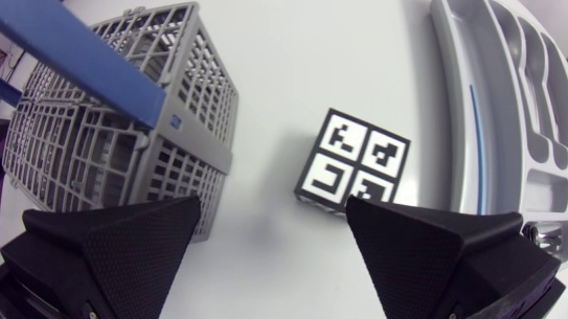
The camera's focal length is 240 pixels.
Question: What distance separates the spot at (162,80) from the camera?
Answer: 97 mm

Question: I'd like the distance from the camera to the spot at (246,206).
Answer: 200 mm

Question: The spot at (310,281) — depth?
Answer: 180 mm

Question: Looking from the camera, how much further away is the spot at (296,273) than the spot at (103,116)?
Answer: 83 mm

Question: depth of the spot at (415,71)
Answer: 216 mm

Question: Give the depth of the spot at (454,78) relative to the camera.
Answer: 168 mm

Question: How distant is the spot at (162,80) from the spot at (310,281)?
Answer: 181 mm

